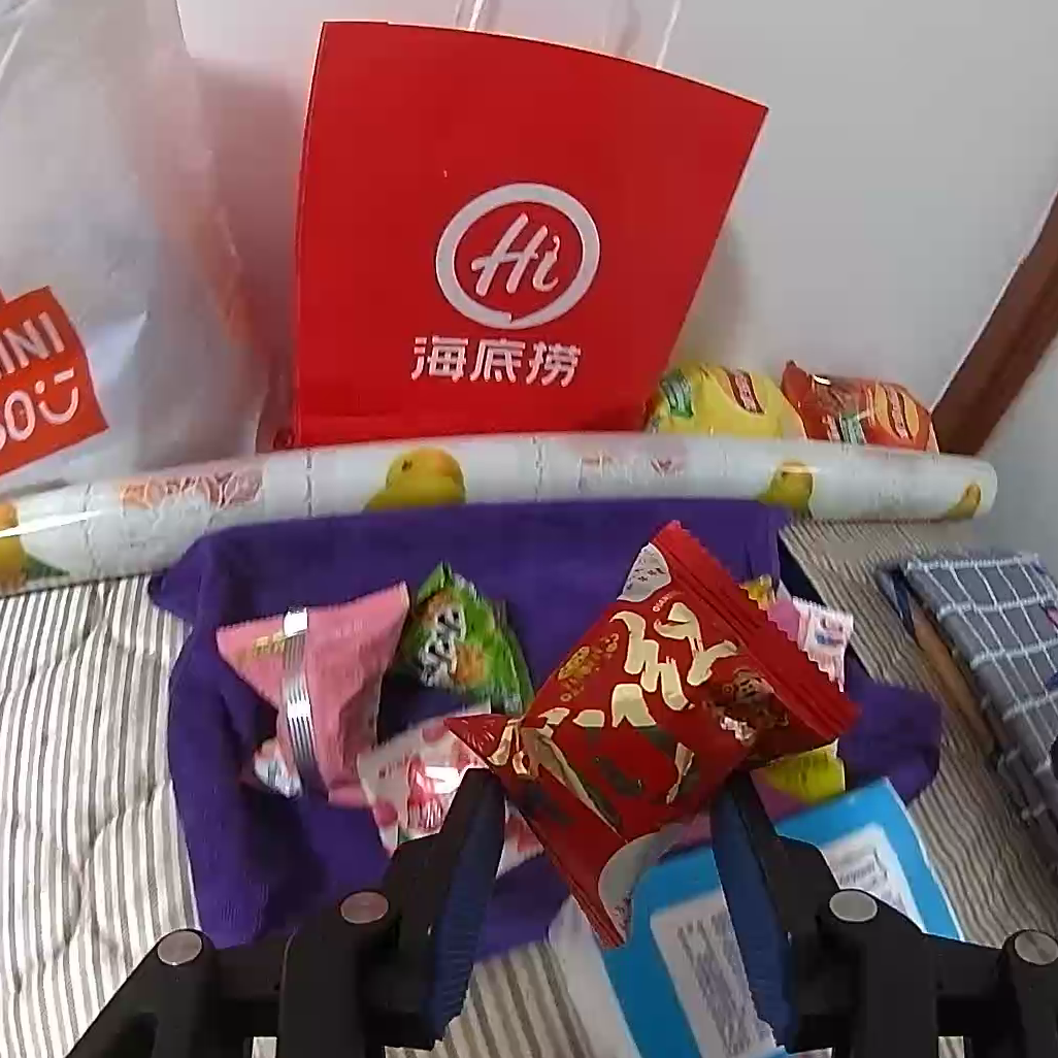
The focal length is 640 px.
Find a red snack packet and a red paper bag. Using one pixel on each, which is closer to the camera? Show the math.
Red snack packet: pixel (682, 689), depth ≈ 11.0 cm
Red paper bag: pixel (510, 223), depth ≈ 26.4 cm
Comparison: 11.0 < 26.4
Closer to the camera: red snack packet
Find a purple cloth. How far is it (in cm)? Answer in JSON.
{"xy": [269, 861], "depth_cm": 19.9}
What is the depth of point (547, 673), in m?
0.32
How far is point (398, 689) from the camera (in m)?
0.28
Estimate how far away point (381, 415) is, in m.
0.34
